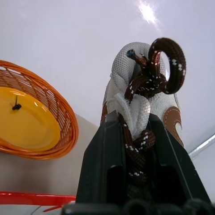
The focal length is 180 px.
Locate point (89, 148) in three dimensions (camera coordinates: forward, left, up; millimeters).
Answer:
(66, 7, -15)

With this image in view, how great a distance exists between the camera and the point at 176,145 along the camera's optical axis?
6.4cm

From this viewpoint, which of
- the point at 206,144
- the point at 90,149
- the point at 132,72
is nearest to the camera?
the point at 90,149

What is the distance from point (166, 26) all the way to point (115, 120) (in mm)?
753

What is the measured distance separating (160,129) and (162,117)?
0.028 m

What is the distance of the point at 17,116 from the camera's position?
0.408m

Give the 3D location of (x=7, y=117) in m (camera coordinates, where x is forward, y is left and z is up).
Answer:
(0.384, 0.216, -0.023)

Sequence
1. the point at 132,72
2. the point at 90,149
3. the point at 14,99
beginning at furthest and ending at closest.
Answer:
the point at 14,99 → the point at 132,72 → the point at 90,149

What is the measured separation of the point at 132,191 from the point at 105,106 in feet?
0.167

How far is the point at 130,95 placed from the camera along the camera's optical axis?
80 mm

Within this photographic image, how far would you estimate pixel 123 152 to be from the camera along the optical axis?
6.1 cm

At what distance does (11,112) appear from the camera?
0.401 meters

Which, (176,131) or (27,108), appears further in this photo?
(27,108)

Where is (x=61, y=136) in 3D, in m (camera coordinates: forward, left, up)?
(0.447, 0.116, -0.074)

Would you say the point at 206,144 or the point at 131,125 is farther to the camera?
the point at 206,144

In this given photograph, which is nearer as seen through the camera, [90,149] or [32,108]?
[90,149]

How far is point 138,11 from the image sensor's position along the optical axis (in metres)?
0.661

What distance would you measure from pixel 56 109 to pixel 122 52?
427 mm

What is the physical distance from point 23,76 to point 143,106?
1.463 feet

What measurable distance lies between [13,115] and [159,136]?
40.8cm

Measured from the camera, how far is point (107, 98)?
101 mm

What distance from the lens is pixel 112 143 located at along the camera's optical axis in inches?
2.52

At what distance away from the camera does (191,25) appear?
718mm
